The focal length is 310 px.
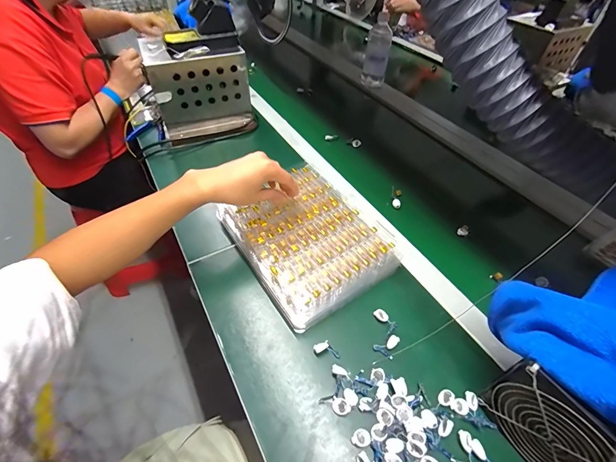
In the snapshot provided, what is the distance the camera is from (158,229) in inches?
16.75

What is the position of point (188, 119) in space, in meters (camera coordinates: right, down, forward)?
(-0.279, -0.260, 0.721)

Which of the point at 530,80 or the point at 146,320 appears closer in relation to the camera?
the point at 530,80

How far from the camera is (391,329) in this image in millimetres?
407

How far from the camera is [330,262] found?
445 millimetres

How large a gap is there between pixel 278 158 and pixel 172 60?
287 millimetres

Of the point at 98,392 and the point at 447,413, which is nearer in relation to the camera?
the point at 447,413

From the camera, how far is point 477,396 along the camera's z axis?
0.360 meters

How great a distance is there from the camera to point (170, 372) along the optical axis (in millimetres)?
1054

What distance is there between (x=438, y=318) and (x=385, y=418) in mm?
164

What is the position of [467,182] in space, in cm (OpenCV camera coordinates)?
(65.9, -19.8, 127.6)

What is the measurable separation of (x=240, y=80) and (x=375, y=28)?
0.438 m

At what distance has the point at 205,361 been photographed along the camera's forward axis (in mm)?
1197

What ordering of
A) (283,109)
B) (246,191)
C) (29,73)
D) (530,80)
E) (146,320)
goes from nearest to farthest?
(530,80) → (246,191) → (29,73) → (146,320) → (283,109)

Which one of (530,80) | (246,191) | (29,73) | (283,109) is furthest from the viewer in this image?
(283,109)

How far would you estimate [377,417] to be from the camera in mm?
345

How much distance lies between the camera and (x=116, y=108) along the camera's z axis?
0.834 metres

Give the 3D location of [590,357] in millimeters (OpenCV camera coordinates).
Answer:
(233, 105, 256)

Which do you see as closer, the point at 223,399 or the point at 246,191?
the point at 246,191

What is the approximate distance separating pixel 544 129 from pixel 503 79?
73 millimetres

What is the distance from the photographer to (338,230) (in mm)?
487

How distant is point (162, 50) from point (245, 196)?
1.435 feet

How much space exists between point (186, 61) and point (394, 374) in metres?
0.679
